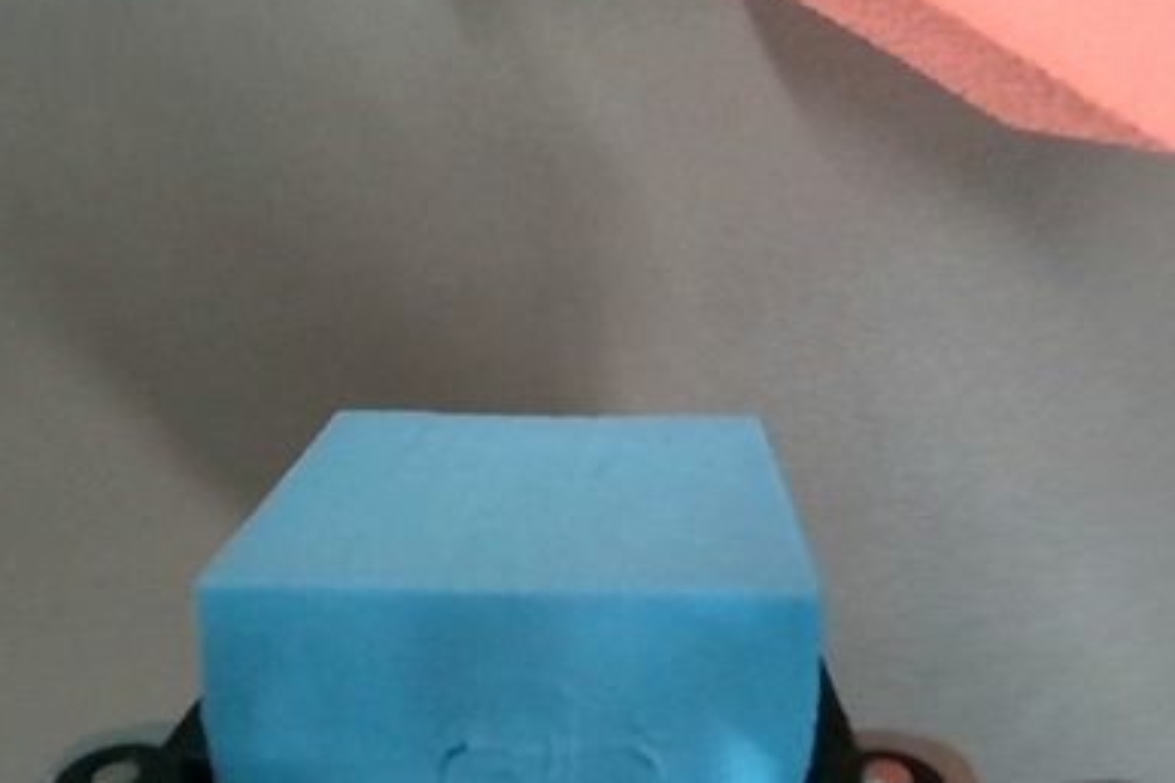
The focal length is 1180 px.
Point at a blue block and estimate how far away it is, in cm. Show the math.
Location: (514, 644)
Opposite edges: (204, 694), (815, 694)
Size in pixels = 815 - 204 = 611 px
Physical size ≈ 5.7 cm
Depth = focal length * physical size / size in pixels = 1180 * 5.7 / 611 = 11.0 cm
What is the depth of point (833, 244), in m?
0.215
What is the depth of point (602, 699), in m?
0.110
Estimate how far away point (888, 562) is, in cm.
22.5
